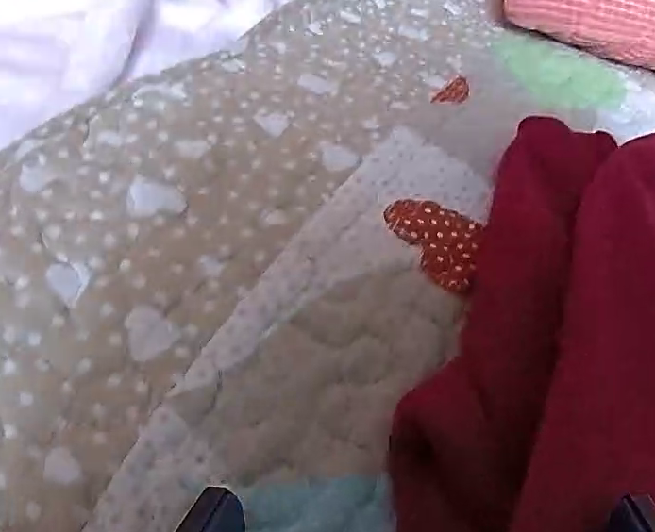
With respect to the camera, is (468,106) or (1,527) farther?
(468,106)

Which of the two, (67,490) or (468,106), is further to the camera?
(468,106)

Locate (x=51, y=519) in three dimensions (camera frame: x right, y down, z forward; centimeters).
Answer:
(-6.0, 4.9, 10.4)

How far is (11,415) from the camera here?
0.115m

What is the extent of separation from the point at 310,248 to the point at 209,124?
0.205 ft

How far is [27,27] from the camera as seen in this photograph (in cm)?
23.0

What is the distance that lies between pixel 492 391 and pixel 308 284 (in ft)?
0.199

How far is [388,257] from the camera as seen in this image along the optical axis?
0.591 feet

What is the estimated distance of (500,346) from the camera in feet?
0.463

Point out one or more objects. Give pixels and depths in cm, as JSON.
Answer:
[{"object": "heart-patterned quilt", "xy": [74, 324], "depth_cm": 13.4}]

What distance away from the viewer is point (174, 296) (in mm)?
149

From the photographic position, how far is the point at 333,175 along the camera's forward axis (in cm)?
19.9

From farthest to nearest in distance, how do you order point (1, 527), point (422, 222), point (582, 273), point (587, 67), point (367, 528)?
point (587, 67), point (422, 222), point (582, 273), point (367, 528), point (1, 527)

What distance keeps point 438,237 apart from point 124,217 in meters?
0.101

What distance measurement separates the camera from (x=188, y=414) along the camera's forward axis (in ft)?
0.425

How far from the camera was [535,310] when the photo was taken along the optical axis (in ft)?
0.488

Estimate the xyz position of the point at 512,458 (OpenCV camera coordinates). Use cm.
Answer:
(4.1, 4.3, 12.0)

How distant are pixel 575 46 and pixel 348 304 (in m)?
0.287
